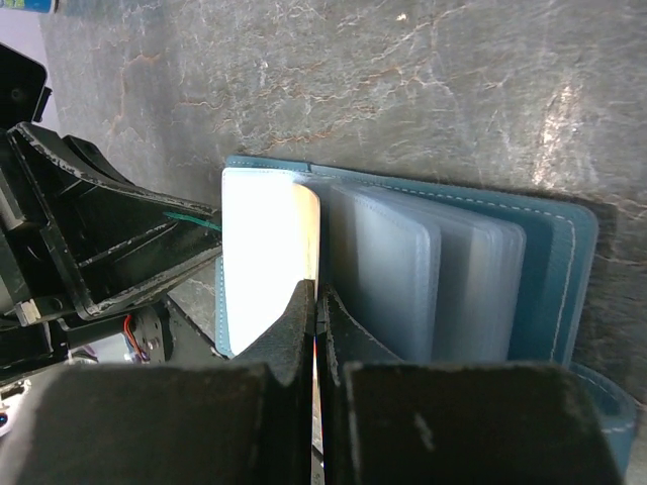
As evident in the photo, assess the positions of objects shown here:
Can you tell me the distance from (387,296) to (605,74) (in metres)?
0.07

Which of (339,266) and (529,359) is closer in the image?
(529,359)

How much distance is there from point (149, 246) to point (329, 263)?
0.10 metres

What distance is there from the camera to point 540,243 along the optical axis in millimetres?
98

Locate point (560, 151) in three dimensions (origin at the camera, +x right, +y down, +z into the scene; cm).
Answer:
(5.7, -2.2, 9.3)

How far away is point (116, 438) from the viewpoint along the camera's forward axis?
30 mm

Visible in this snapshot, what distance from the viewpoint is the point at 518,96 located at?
0.320 ft

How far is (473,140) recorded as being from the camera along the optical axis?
10.8 cm

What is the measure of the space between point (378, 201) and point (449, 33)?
4.9cm

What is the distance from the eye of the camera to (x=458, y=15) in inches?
4.09

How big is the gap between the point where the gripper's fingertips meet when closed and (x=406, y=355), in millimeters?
50

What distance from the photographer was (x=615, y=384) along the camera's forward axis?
0.313 feet

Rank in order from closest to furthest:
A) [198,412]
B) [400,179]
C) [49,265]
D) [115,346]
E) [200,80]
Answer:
[198,412] < [400,179] < [49,265] < [200,80] < [115,346]

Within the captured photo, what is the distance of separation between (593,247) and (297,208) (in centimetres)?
9.6

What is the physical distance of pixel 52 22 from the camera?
418mm

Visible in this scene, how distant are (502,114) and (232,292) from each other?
0.447ft

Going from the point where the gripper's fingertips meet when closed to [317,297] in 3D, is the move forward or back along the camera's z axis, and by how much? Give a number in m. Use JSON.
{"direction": "back", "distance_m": 0.019}

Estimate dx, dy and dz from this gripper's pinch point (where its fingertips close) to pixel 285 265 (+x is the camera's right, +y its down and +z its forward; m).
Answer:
(-0.013, -0.009, 0.013)

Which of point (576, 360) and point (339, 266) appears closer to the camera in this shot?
point (576, 360)

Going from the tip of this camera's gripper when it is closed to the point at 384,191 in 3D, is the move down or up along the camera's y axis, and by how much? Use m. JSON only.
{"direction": "up", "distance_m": 0.035}

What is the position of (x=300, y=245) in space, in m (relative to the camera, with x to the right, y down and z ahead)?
(-0.008, 0.000, 0.154)

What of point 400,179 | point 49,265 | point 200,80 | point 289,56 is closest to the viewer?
point 400,179

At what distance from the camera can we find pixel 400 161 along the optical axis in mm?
128

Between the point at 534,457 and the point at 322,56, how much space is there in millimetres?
141

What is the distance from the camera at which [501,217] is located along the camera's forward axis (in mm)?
104

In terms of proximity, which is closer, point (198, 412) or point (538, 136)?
point (198, 412)

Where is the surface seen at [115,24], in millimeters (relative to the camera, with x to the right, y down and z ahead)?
(-150, -159, 285)
